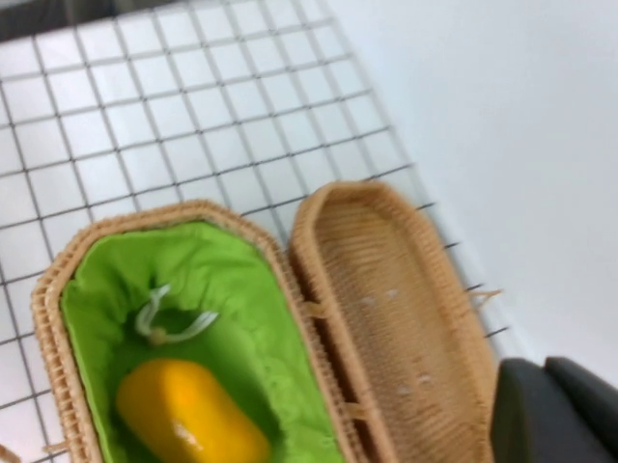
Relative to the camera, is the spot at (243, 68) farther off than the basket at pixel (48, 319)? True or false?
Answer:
true
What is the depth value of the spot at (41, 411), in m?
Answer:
approx. 0.445m
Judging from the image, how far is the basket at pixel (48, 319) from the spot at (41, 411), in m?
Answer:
approx. 0.106m
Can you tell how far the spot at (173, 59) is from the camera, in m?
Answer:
approx. 0.602m
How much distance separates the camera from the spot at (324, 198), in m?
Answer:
approx. 0.512m
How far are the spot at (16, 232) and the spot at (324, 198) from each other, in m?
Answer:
approx. 0.269m
